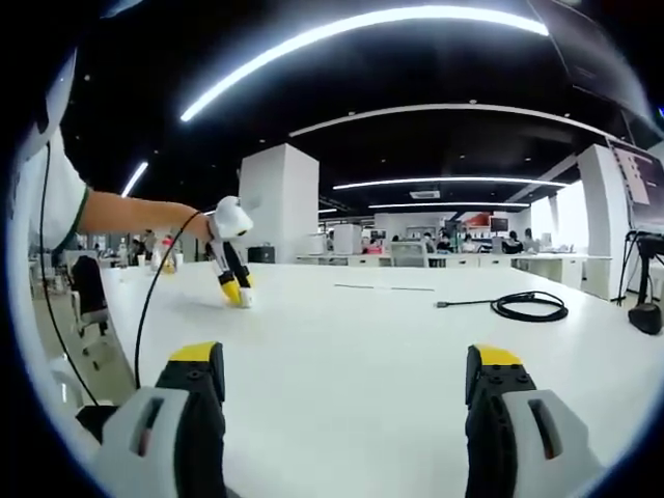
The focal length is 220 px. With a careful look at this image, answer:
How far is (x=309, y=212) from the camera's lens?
375.5 centimetres

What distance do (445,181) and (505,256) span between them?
10.265ft

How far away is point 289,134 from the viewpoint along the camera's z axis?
3055 mm

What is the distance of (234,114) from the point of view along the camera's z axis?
91.01 inches

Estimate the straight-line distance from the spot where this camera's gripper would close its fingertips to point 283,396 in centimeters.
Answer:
8.5

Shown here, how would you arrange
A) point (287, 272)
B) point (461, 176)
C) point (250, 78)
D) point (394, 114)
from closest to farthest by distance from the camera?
1. point (287, 272)
2. point (250, 78)
3. point (394, 114)
4. point (461, 176)

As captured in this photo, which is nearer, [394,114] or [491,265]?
[491,265]

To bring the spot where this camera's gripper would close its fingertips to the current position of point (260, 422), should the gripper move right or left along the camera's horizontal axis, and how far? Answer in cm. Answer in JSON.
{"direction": "left", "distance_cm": 6.8}

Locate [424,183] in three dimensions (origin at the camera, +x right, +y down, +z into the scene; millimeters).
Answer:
(1978, -1718, 4926)

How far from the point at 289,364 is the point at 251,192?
12.207ft

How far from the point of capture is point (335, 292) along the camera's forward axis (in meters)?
0.568

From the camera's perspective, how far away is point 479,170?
12.967 feet

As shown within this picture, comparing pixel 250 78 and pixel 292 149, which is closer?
pixel 250 78

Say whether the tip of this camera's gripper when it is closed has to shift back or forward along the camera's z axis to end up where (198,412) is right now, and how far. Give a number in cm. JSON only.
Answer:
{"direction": "back", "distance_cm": 7.8}

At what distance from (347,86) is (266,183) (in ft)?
6.509

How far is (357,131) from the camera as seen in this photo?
10.015 feet

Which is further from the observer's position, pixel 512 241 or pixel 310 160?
pixel 310 160

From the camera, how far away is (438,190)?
16.275 feet

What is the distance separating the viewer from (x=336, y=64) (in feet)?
5.451

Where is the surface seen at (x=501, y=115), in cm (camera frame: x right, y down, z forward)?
(223.0, -194.9, 202.7)

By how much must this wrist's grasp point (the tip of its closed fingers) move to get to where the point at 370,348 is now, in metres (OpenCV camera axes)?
(0.020, 0.055, 0.110)

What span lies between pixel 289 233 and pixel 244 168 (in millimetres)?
1589

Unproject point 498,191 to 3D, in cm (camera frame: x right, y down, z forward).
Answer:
(424.2, -170.0, 476.2)

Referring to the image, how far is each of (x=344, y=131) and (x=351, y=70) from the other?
1.329m

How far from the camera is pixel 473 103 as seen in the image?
1874mm

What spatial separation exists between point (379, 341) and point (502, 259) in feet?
8.417

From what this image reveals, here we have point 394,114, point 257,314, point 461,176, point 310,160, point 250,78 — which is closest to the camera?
point 257,314
